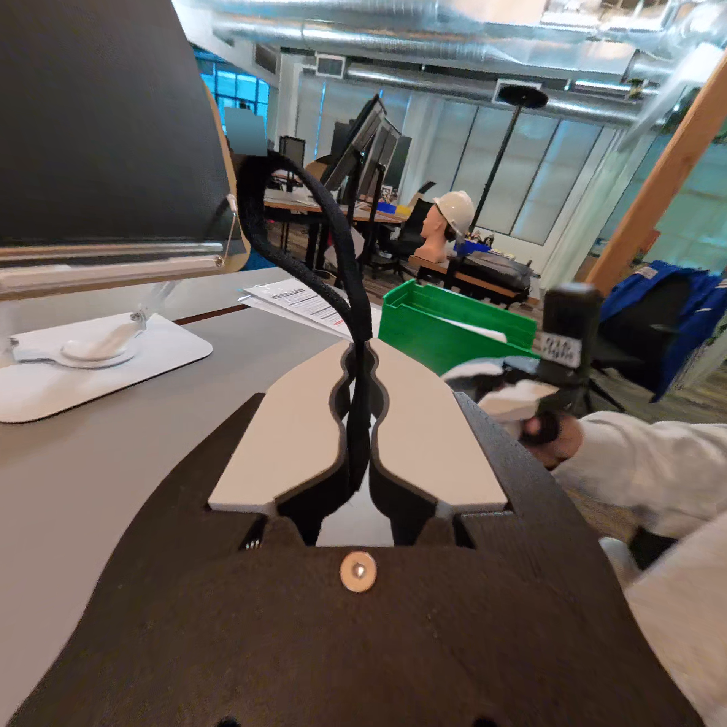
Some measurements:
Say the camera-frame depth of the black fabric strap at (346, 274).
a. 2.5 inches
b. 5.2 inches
b. 5.2 inches
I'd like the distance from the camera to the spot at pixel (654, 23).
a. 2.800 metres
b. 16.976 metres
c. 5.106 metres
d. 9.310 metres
a. 2.800 metres
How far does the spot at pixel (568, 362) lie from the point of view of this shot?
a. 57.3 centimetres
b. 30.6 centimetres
b. 30.6 centimetres
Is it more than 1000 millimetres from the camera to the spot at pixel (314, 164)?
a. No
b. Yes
b. Yes
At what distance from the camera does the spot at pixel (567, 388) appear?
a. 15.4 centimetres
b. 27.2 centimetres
b. 27.2 centimetres
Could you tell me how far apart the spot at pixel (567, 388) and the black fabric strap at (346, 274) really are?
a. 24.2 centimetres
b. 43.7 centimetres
a. 24.2 centimetres
